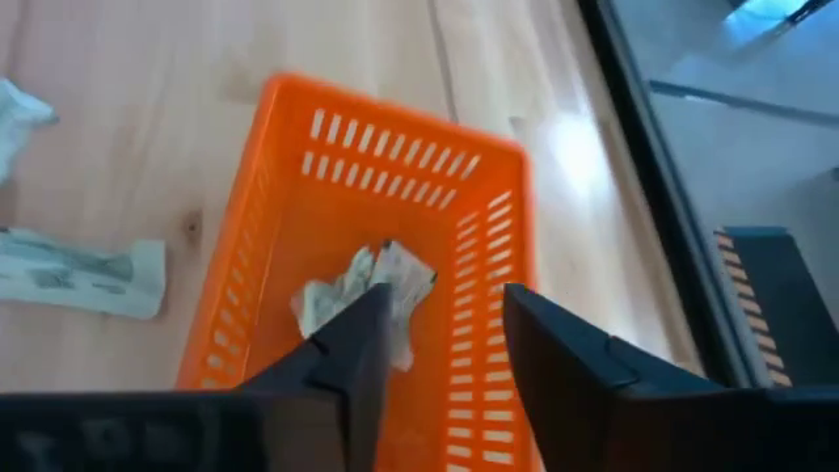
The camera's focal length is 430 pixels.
Query: how much do i slide the jaws over and up or down so they're lined up on the basket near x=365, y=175
Give it in m.
Result: 0.035 m to the left / 0.011 m up
Query: Forward gap along the tool axis between gripper tips and the basket? Give it in m.
Result: about 0.102 m
